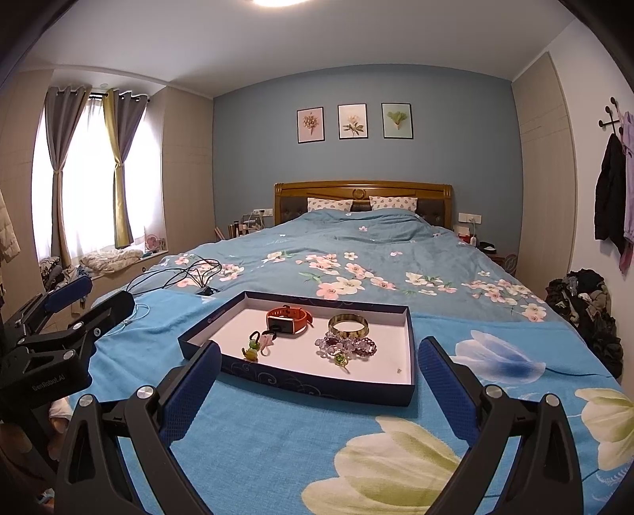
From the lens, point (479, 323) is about 0.35m away.
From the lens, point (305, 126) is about 2.25m away.
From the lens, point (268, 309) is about 0.44m away.
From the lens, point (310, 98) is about 2.13m away.
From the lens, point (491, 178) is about 1.84m away.
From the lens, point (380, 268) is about 0.97m away.
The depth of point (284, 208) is 2.51m.
